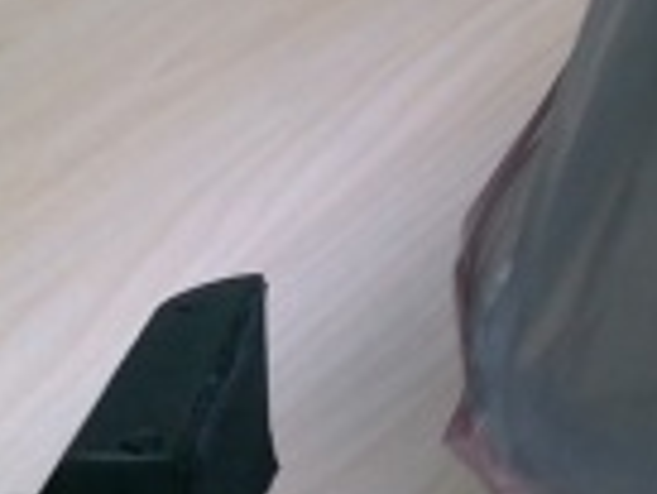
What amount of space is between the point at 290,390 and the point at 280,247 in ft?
0.198

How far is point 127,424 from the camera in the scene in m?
0.081

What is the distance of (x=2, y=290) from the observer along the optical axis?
0.384m

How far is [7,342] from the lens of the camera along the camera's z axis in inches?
14.63

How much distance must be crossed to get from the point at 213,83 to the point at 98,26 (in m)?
0.059

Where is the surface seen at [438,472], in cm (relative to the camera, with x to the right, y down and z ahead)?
(3.8, 7.7, 34.8)

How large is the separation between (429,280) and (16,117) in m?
0.178

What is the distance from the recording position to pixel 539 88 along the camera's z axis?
44.9cm

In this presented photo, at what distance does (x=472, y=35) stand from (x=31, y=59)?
0.188 m

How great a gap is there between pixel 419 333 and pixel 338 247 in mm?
47

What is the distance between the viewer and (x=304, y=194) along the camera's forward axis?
1.352 ft

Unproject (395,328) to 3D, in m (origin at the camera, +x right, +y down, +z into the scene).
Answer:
(0.025, 0.030, 0.379)

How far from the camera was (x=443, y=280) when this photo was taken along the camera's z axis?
0.391 metres

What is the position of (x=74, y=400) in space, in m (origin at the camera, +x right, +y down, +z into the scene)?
(-0.086, 0.053, 0.360)

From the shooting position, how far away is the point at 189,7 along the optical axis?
1.533ft

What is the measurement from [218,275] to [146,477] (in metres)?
0.316

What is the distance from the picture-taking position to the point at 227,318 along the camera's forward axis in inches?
3.90

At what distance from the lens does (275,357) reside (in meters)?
0.371
